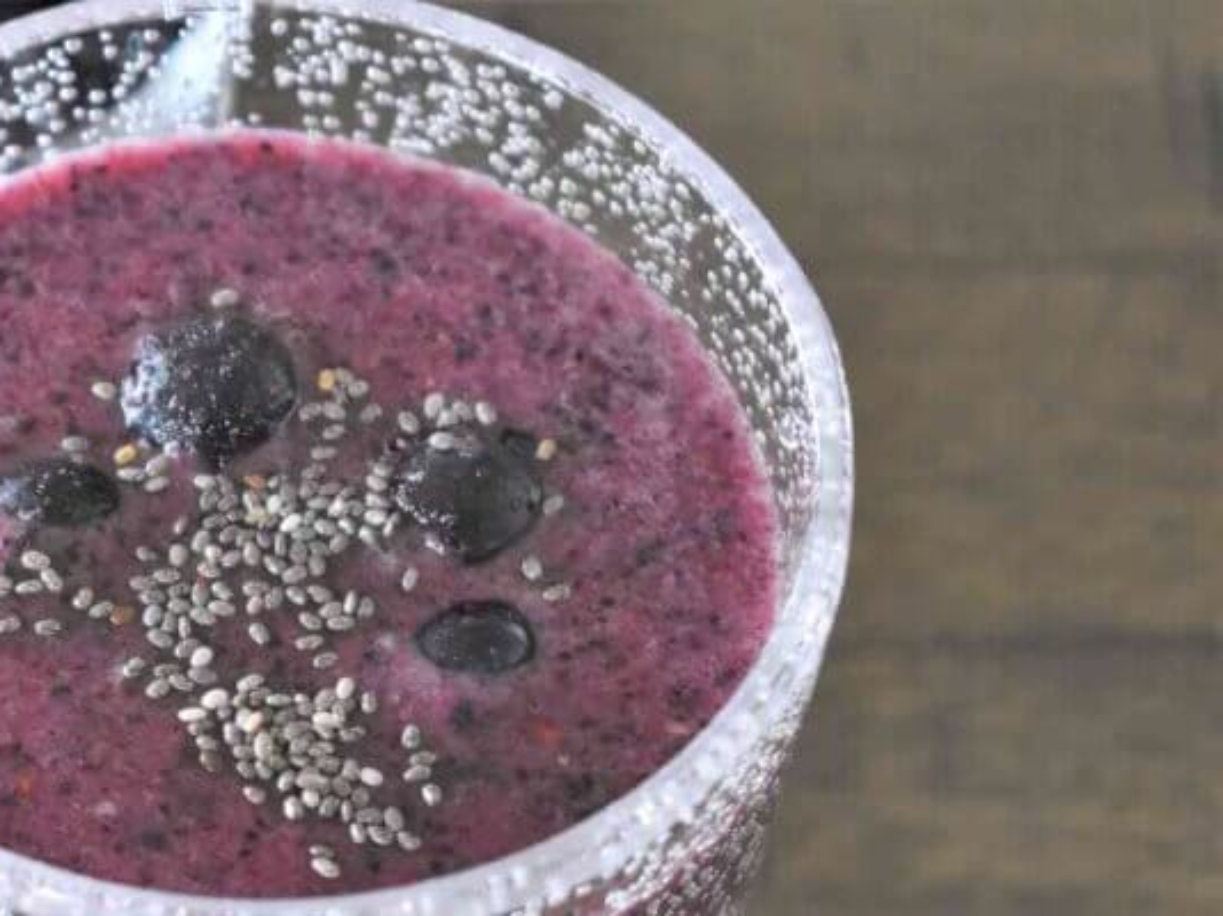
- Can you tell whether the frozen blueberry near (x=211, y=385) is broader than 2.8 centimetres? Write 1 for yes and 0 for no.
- 0
